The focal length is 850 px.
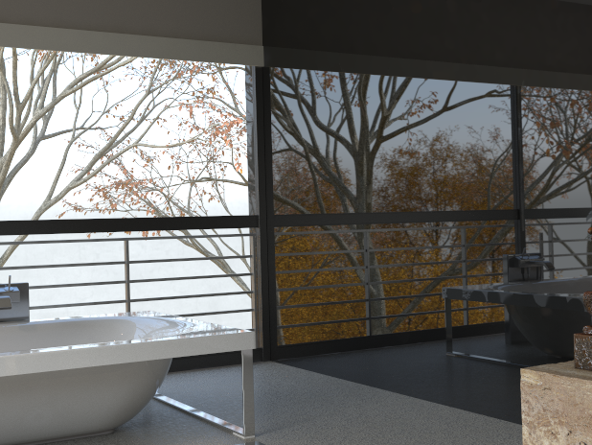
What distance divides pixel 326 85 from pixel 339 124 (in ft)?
1.00

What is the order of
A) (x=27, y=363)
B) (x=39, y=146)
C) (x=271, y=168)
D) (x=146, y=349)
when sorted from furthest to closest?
(x=39, y=146) → (x=271, y=168) → (x=146, y=349) → (x=27, y=363)

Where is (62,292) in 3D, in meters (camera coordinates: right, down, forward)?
(-1.96, 0.59, 7.04)

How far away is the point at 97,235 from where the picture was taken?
7.17 metres

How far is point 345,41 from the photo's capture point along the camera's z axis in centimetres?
540

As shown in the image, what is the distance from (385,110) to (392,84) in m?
0.16

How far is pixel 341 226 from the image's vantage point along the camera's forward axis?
216 inches

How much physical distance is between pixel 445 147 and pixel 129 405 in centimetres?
214

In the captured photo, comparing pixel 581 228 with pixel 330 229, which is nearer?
pixel 581 228

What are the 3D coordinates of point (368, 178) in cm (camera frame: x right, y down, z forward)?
(44, -27, 523)

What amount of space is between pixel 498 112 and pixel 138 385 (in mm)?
2223

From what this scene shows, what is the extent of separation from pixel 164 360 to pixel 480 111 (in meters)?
2.03

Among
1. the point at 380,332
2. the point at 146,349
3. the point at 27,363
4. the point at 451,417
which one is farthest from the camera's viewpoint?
the point at 380,332

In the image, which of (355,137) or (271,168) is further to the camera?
(271,168)

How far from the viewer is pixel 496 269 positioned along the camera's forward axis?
4.34m

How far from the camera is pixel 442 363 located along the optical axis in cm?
470

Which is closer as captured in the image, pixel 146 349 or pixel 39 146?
pixel 146 349

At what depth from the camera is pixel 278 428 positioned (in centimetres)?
424

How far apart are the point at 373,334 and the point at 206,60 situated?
2.29 meters

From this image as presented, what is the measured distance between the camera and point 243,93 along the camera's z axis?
28.3ft

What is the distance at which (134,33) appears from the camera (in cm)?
576

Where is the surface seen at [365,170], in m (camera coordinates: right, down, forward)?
(0.42, -0.32, 5.25)

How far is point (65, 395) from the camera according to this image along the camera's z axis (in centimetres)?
384
